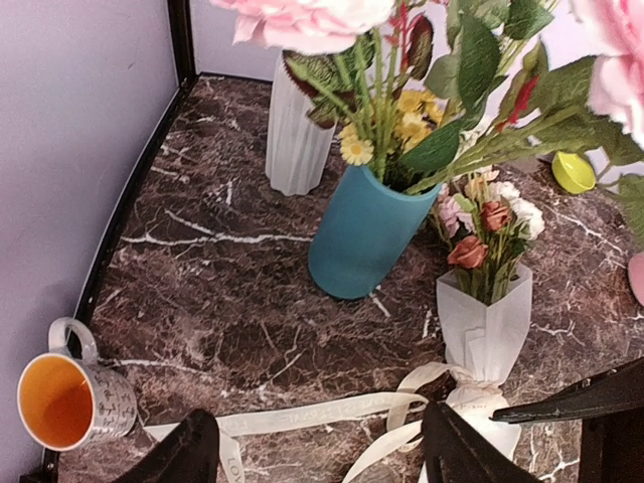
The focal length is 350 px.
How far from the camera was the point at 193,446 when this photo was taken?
0.071 meters

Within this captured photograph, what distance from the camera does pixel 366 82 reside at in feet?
0.585

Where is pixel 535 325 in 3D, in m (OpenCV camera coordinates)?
(0.345, 0.128, 0.449)

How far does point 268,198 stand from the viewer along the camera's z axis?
1.554 feet

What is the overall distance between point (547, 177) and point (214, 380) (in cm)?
71.8

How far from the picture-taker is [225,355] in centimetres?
37.4

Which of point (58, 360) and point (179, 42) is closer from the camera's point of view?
point (58, 360)

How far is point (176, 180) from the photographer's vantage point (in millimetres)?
465

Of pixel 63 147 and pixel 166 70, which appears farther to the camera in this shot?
pixel 166 70

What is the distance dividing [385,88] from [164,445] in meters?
0.202

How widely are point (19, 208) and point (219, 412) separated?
309mm

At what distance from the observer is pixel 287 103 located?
338 mm

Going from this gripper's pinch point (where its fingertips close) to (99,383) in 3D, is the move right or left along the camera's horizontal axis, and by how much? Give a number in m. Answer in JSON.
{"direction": "left", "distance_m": 0.192}

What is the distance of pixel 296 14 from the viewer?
0.102m

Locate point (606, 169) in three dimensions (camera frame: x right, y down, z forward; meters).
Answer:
(0.708, -0.177, 0.612)

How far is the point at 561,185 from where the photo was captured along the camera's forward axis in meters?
0.590

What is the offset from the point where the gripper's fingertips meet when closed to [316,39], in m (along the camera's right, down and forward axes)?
(-0.001, -0.126, 0.016)

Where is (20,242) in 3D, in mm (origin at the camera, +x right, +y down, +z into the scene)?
(-310, -1, 274)

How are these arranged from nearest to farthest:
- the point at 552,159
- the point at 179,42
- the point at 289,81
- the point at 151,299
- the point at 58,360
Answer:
the point at 58,360, the point at 289,81, the point at 151,299, the point at 179,42, the point at 552,159

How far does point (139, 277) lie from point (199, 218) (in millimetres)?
112

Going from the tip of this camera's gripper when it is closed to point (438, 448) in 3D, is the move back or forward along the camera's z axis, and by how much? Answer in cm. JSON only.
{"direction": "back", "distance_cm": 1.9}

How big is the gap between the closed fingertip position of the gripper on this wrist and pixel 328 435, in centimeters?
30.5

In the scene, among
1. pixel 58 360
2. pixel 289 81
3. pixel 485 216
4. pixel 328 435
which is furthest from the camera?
pixel 485 216

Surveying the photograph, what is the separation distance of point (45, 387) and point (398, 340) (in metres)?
0.405

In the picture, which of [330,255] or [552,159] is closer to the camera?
[330,255]

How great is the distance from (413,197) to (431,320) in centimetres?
24.7

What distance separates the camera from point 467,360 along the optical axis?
0.362 meters
